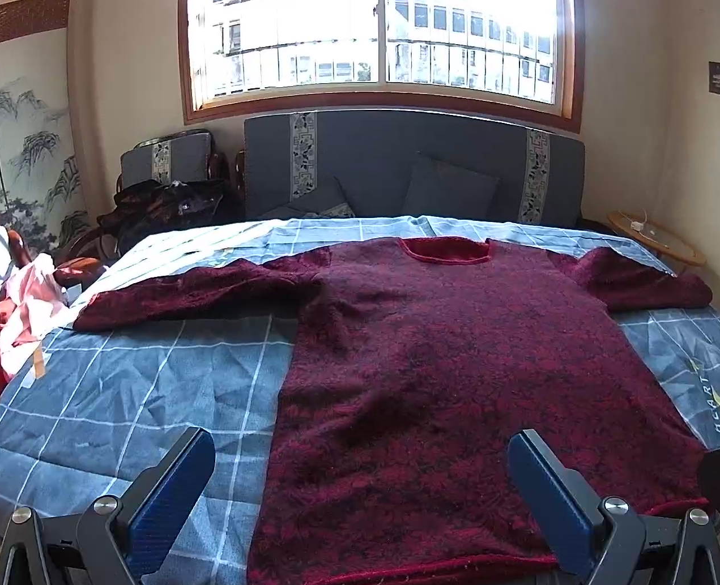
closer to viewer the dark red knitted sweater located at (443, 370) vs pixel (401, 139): the dark red knitted sweater located at (443, 370)
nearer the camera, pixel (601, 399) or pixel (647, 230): pixel (601, 399)
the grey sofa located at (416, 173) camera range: 138.8 cm
